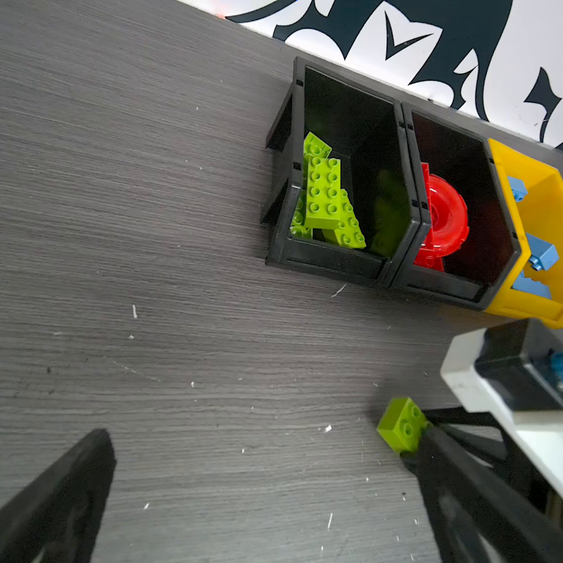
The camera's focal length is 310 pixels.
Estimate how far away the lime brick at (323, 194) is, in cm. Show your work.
Actual size ≈ 6.2 cm
Edge pixels: (322, 228), (326, 158)
Size in pixels = √((326 - 322)² + (228 - 158)²) = 70 px
Depth = focal length × actual size / size in pixels = 310 × 6.2 / 70 = 27.5 cm
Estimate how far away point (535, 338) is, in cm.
14.8
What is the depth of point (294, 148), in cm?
25.0
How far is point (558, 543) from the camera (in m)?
0.056
